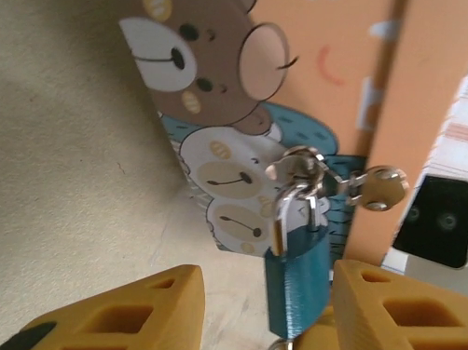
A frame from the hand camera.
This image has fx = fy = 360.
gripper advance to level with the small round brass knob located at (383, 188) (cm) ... 1
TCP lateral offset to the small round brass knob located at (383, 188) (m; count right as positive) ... 0.03
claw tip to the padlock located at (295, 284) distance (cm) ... 1
